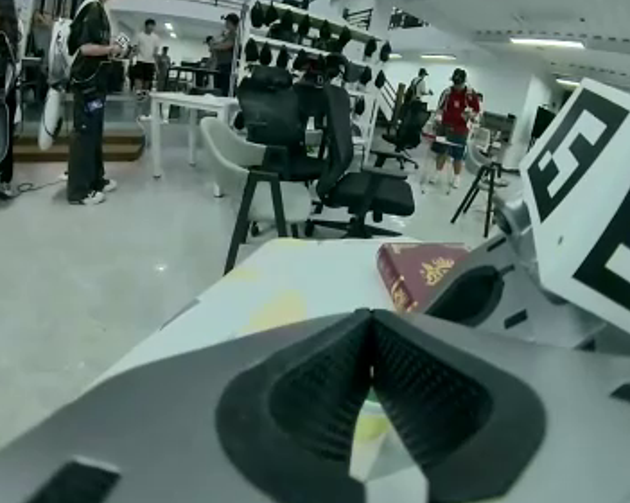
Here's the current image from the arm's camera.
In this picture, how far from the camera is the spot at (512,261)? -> In this image, the depth of the spot at (512,261) is roughly 139 millimeters.
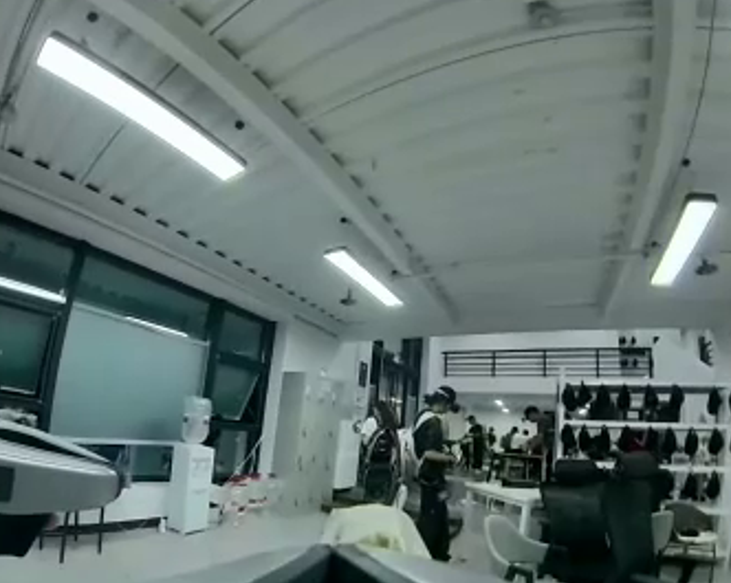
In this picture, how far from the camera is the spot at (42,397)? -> In this image, the depth of the spot at (42,397) is roughly 1929 millimeters.
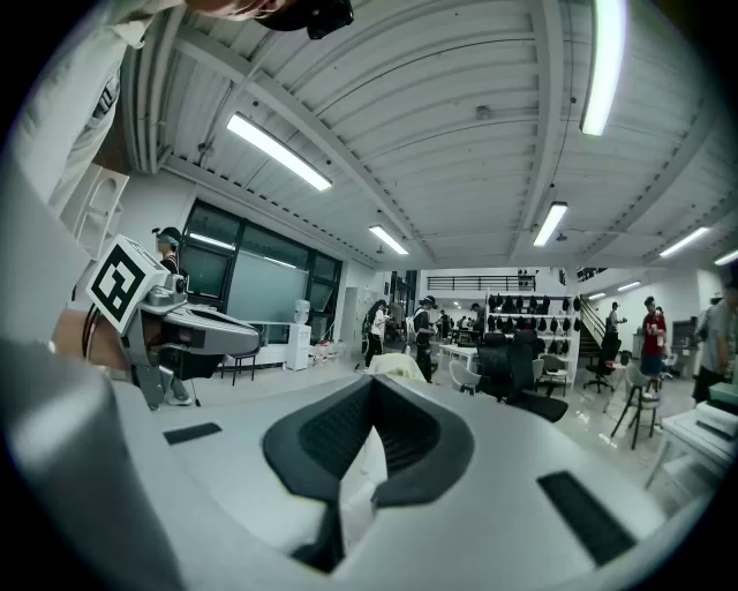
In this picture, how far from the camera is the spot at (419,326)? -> In this image, the depth of the spot at (419,326) is roughly 2720 millimeters.
